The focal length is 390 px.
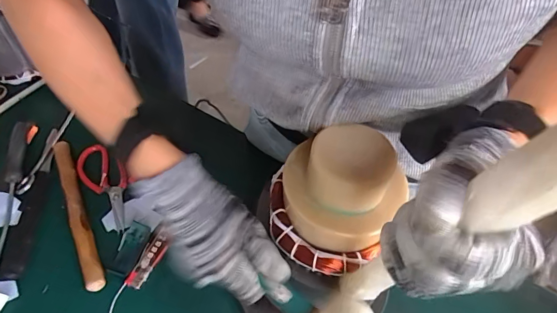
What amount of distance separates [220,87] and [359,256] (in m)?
1.540

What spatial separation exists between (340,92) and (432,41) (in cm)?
11.7

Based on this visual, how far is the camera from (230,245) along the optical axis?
0.324m

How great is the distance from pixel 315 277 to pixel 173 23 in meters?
0.905

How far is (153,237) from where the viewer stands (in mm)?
514

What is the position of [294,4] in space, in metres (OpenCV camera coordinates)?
(0.010, -0.090, 0.228)

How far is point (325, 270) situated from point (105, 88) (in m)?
0.255

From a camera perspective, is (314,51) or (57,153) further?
(57,153)

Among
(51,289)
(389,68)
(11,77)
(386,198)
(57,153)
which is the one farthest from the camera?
(11,77)

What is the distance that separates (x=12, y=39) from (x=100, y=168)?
26.3 centimetres

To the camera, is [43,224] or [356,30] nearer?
[356,30]

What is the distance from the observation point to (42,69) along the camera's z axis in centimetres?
33.1

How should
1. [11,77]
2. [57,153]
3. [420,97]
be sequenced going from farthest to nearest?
1. [11,77]
2. [57,153]
3. [420,97]

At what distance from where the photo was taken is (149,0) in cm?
93.4

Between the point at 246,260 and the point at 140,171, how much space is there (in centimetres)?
11.8

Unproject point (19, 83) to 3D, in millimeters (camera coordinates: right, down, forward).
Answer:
(-456, -129, 679)

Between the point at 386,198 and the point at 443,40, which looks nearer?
the point at 443,40

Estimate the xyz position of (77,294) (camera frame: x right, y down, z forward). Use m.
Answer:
(-0.246, 0.170, 0.472)

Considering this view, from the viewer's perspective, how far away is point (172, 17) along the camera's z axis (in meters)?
1.045

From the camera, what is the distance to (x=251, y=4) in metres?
0.238

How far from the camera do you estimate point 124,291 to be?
476 mm

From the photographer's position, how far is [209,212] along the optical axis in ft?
1.060

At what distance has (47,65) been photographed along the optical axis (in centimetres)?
32.7
